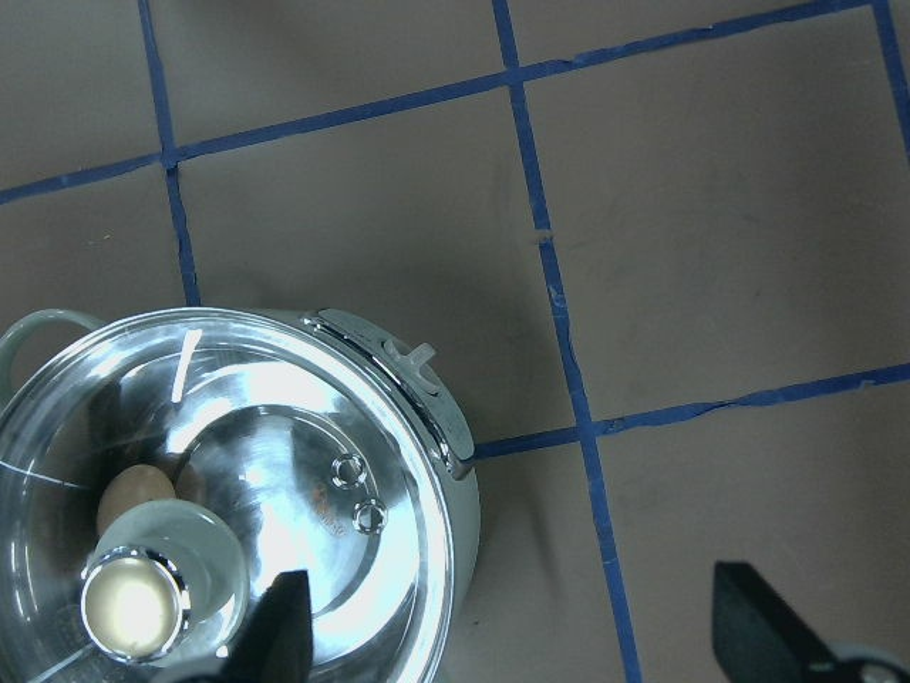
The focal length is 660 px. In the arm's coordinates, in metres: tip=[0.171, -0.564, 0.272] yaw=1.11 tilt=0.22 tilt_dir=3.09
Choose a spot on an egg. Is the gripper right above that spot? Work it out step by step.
Egg: pixel (140, 484)
Where the gripper would land: (515, 465)
Error right in the image ≈ -0.216 m
Error up in the image ≈ -0.001 m
Image right, in the arm's axes = (cos(yaw), sin(yaw)) = (cos(1.11), sin(1.11)) = (0.445, 0.896)
Image up, in the arm's axes = (-sin(yaw), cos(yaw)) = (-0.896, 0.445)
Move = error right × image right + error up × image up = -0.216 × (0.445, 0.896) + (-0.001) × (-0.896, 0.445) = (-0.095, -0.194) m
New position = tip + move = (0.171, -0.564) + (-0.095, -0.194) = (0.076, -0.758) m
Distance to move = √((-0.095)² + (-0.194)²) = 0.216 m
Lined up (within 0.02 m)? 0.216 ≥ 0.02, so no
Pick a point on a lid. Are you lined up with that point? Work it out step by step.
Lid: pixel (270, 423)
Where the gripper would land: (515, 465)
Error right in the image ≈ -0.145 m
Error up in the image ≈ 0.032 m
Image right, in the arm's axes = (cos(yaw), sin(yaw)) = (cos(1.11), sin(1.11)) = (0.445, 0.896)
Image up, in the arm's axes = (-sin(yaw), cos(yaw)) = (-0.896, 0.445)
Move = error right × image right + error up × image up = -0.145 × (0.445, 0.896) + 0.032 × (-0.896, 0.445) = (-0.093, -0.116) m
New position = tip + move = (0.171, -0.564) + (-0.093, -0.116) = (0.078, -0.680) m
Distance to move = √((-0.093)² + (-0.116)²) = 0.149 m
Lined up (within 0.02 m)? 0.149 ≥ 0.02, so no
